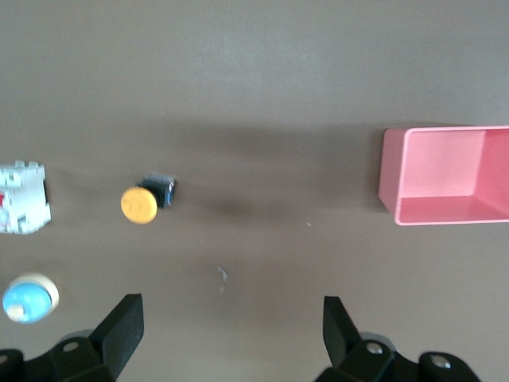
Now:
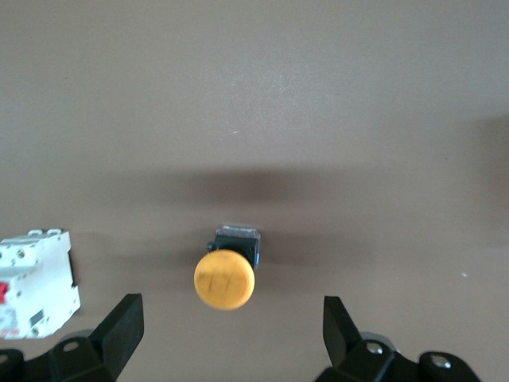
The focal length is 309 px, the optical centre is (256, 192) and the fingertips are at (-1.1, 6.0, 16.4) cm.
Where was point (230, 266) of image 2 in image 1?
[142, 197]
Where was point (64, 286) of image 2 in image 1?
[40, 202]
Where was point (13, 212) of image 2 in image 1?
[4, 147]
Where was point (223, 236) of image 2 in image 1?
[149, 181]
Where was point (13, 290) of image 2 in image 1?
[7, 200]
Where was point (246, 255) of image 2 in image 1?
[158, 194]
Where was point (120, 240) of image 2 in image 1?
[80, 176]
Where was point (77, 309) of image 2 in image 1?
[48, 221]
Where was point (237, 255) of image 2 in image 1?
[147, 192]
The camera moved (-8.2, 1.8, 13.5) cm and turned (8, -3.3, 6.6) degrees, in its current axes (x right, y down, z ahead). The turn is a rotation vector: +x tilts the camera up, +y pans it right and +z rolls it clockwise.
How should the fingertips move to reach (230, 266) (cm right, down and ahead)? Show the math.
In image 1: (142, 197)
Lens distortion: small
Corrected for the turn = (142, 197) rotated by (-8, 3.3, -6.6) degrees = (164, 252)
Disparity in x = 164 − 230 = -66 px
Pixels from centre = 164 − 256 = -92 px
Depth = (focal length × move right − pixels from centre × move ahead) / disparity = (309 × (-8.2) − (-92) × 13.5) / (-66) = (-2533.8 − (-1242)) / (-66) = -1291.8 / (-66) = 19.6 cm
Right of the camera = (x − centre x) × depth / focal length = (230 − 256) × 19.6 / 309 = -1.6 cm
Down from the camera = (y − centre y) × depth / focal length = (266 − 192) × 19.6 / 309 = 4.7 cm
From the fingertips = (right, down, depth) − fingertips = (-1.6, 4.7, 19.6) − (-1.1, 6.0, 16.4) = (-0.5, -1.3, 3.2) cm
Would closing now pinch that exact spot? no
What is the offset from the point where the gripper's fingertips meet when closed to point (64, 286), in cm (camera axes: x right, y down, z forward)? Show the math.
In image 1: (40, 202)
Lens distortion: small
Corrected for the turn = (40, 202) rotated by (-8, 3.3, -6.6) degrees = (67, 268)
Disparity in y = 268 − 286 = -18 px
Pixels from centre = 268 − 192 = 76 px
Depth = (focal length × move down − pixels from centre × move ahead) / disparity = (309 × 1.8 − 76 × 13.5) / (-18) = (556.2 − 1026) / (-18) = -469.8 / (-18) = 26.1 cm
Right of the camera ≈ -16.4 cm
Down from the camera ≈ 8.0 cm
From the fingertips = (right, down, depth) − fingertips = (-16.4, 8.0, 26.1) − (-1.1, 6.0, 16.4) = (-15.3, 2.0, 9.7) cm
Would closing now pinch that exact spot? no
